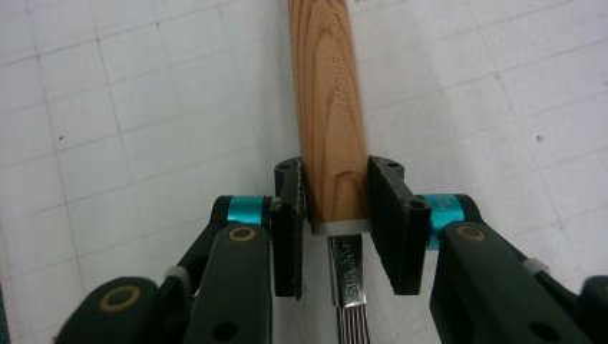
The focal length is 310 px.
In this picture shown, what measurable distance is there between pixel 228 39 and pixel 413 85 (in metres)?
0.071

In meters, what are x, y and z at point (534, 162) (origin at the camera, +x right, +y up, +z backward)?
(0.081, 0.003, -0.109)

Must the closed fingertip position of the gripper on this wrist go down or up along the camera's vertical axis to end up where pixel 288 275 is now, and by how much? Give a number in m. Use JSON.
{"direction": "down", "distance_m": 0.017}

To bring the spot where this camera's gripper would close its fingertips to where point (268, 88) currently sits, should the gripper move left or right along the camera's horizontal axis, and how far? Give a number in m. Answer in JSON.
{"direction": "left", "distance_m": 0.021}

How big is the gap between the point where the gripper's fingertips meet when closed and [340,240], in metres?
0.031

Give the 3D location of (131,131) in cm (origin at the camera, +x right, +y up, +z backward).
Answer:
(-6.2, 1.5, -11.2)

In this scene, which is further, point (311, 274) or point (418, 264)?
point (311, 274)

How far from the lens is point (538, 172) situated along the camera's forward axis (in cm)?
10.9

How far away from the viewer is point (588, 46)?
11.6 cm

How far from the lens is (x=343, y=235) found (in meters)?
0.083

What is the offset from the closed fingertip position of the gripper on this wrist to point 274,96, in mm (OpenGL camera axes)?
(-19, 34, -1)

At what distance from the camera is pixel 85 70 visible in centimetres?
11.5

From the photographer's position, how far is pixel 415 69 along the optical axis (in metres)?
0.115

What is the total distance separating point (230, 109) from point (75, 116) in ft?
0.186

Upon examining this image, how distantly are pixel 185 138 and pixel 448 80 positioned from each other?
97mm

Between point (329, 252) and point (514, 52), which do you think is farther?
point (514, 52)

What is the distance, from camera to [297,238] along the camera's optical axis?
69 mm

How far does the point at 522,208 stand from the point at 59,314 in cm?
16.0

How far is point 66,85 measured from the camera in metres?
0.114

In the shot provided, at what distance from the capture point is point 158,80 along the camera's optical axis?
11.4 cm

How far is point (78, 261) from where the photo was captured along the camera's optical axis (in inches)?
4.12

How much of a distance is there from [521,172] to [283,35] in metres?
0.099

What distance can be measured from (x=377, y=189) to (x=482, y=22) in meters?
0.087

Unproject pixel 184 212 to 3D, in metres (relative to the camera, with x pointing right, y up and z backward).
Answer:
(-0.041, -0.014, -0.107)
